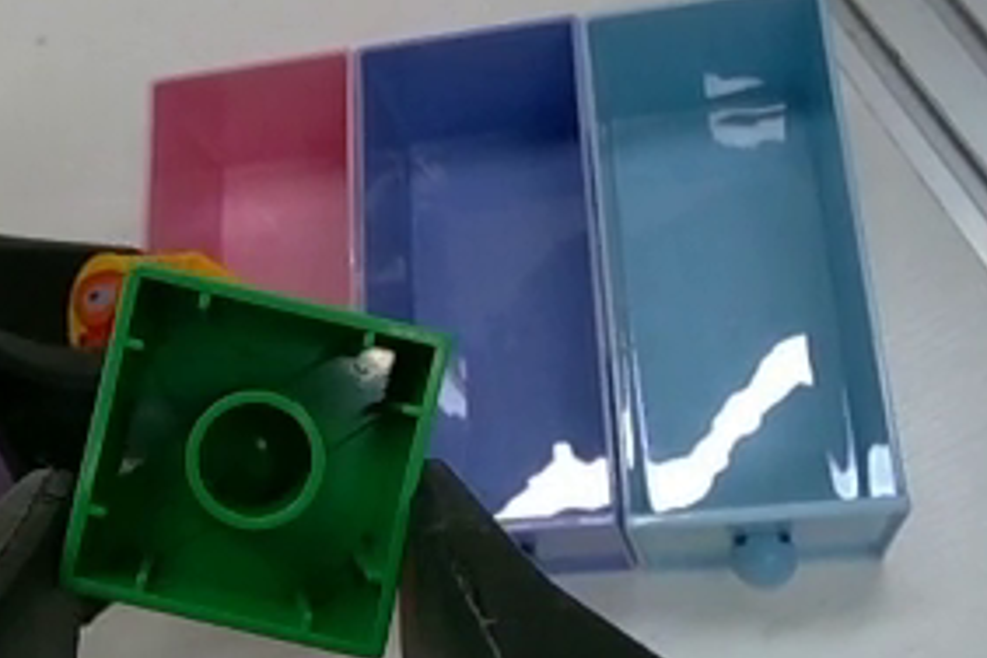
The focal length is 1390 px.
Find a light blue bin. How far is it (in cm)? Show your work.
Position in the image: (747, 358)
Opposite edges: (682, 6), (778, 582)
Size in the image = √((778 − 682)² + (582 − 6)²) = 584 px
Physical size ≈ 18.0 cm
Distance from the camera = focal length × physical size ÷ size in the image = 1390 × 18.0 ÷ 584 = 42.8 cm
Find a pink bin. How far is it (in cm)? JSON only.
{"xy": [250, 145], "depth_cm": 51.8}
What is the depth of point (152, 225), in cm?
46.5
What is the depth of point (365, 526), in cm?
13.6
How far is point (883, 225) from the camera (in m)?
0.462
